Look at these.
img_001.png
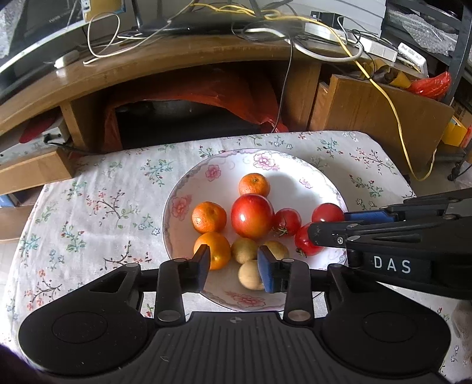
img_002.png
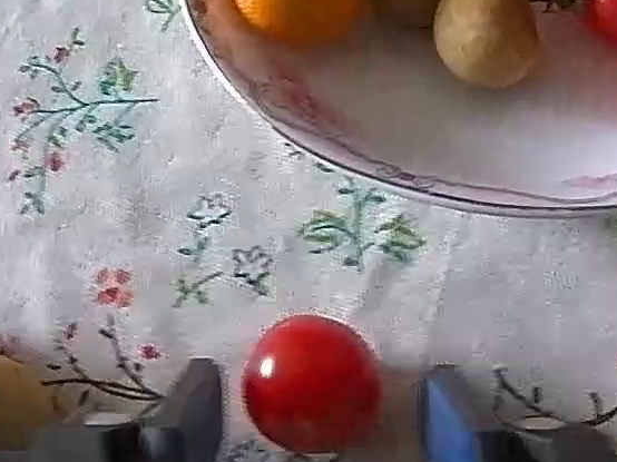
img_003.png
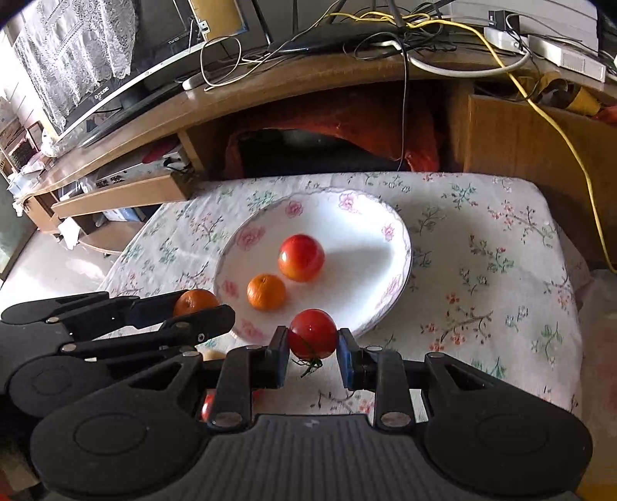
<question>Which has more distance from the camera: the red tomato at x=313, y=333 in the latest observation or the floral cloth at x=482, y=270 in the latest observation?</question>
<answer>floral cloth</answer>
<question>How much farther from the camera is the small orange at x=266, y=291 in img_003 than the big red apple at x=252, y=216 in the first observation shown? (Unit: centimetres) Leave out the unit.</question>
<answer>5.0</answer>
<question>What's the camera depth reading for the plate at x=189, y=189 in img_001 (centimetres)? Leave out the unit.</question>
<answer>23.1</answer>
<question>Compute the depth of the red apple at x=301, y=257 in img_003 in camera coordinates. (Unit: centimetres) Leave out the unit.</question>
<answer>24.3</answer>
